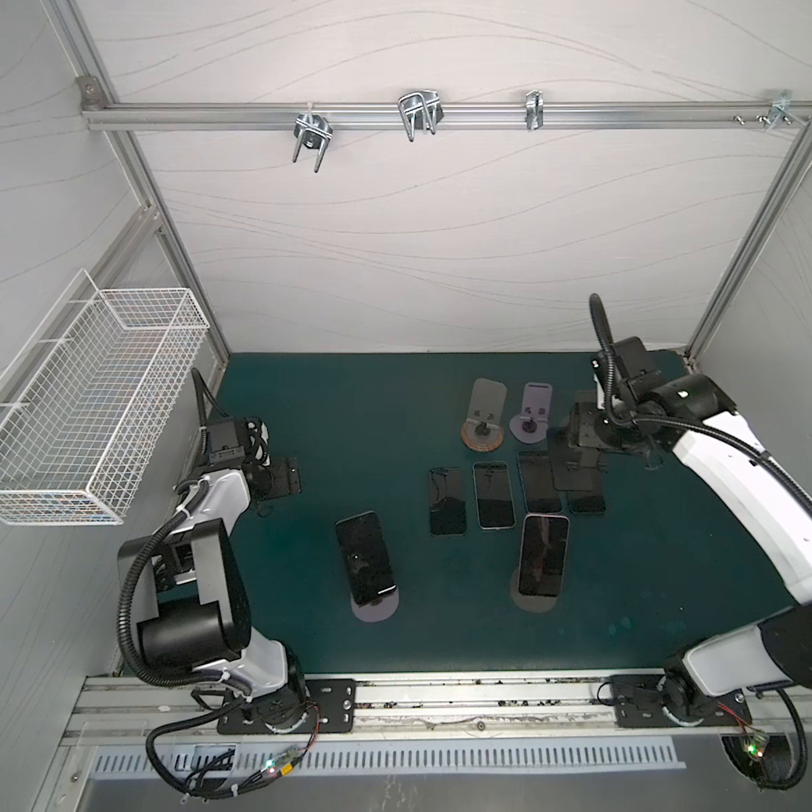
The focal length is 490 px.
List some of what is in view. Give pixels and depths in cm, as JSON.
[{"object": "front middle phone", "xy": [543, 547], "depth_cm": 78.9}, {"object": "phone on lilac stand", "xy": [541, 491], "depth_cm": 99.7}, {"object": "phone on wooden stand", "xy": [497, 505], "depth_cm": 96.8}, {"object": "front right dark phone", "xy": [446, 501], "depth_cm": 97.9}, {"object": "wooden round base phone stand", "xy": [482, 430], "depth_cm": 107.4}, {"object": "front left phone", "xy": [371, 571], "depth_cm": 78.3}]
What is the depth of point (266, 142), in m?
0.881
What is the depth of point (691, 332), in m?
1.241
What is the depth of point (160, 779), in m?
0.672
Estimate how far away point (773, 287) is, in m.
1.001
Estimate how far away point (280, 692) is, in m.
0.639
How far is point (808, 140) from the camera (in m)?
0.866
